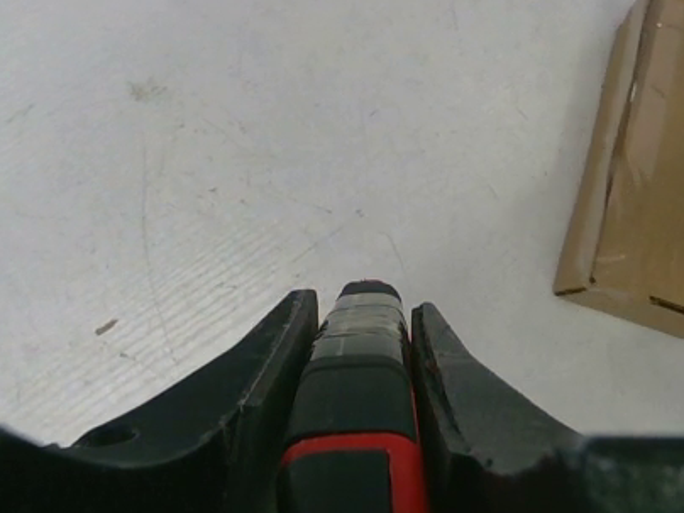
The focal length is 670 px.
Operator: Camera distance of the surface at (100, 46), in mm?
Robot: approximately 372 mm
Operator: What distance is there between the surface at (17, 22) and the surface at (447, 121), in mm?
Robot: approximately 244 mm
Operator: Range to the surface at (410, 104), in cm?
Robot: approximately 38.7 cm
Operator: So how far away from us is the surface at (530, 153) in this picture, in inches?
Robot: approximately 15.4 in
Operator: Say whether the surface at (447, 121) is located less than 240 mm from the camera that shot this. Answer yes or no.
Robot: no
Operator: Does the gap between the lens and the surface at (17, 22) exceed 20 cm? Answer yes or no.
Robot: yes
